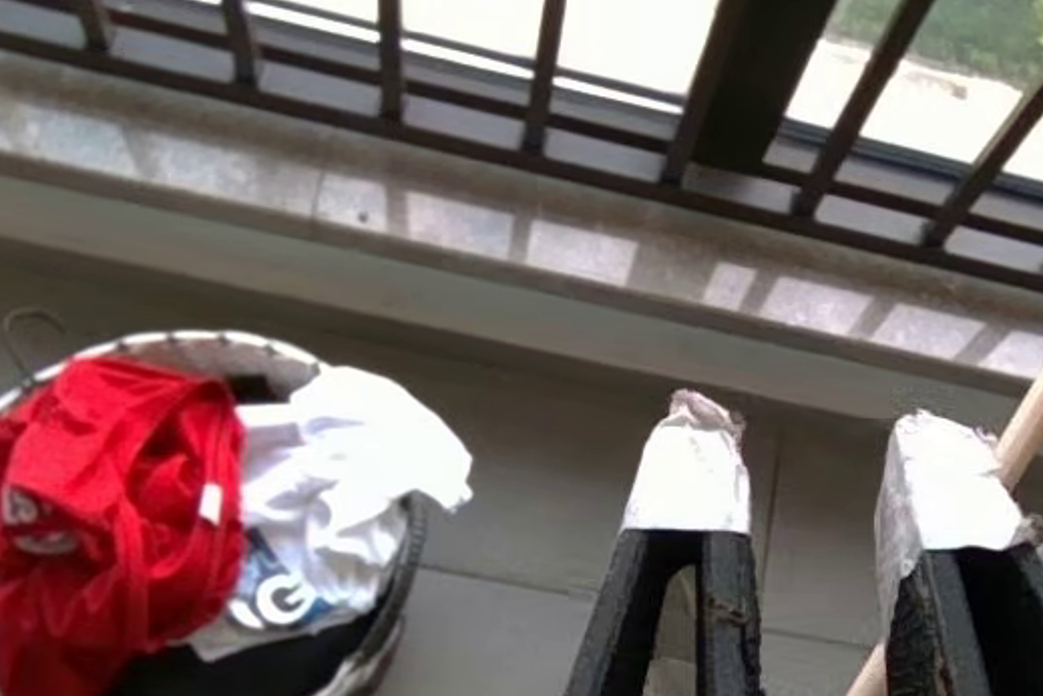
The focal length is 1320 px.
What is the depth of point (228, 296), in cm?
137.8
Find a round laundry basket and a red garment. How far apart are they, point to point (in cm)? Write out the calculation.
Round laundry basket: at (238, 355), depth ~ 107.1 cm
Red garment: at (95, 546), depth ~ 90.6 cm
Difference across the image ~ 15.6 cm
Depth difference = 107.1 - 90.6 = 16.5 cm
Total distance = sqrt(difference across the image**2 + depth difference**2) = sqrt(15.6**2 + 16.5**2) = 22.7 cm
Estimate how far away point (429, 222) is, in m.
1.18
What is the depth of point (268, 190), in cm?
115.8
